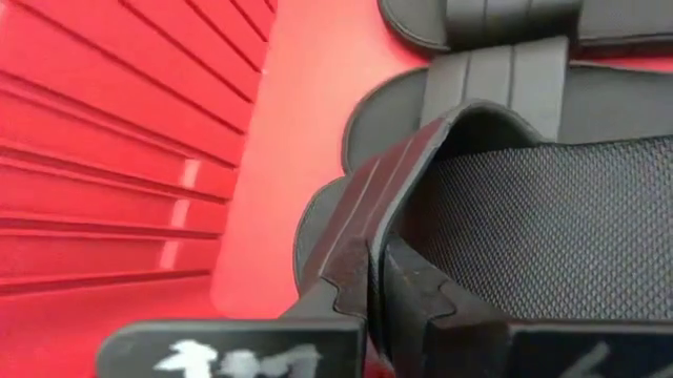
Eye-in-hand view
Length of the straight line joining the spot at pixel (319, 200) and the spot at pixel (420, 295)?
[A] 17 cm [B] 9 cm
A
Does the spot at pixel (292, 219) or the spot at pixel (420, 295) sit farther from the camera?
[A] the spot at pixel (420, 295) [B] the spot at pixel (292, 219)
B
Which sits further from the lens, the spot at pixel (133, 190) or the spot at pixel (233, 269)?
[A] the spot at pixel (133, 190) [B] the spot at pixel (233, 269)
B
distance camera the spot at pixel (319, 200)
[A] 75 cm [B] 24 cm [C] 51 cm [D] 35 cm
B
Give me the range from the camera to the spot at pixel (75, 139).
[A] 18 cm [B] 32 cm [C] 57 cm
A
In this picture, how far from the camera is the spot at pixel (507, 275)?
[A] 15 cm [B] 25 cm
A
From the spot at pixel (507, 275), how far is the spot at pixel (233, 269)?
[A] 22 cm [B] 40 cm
A
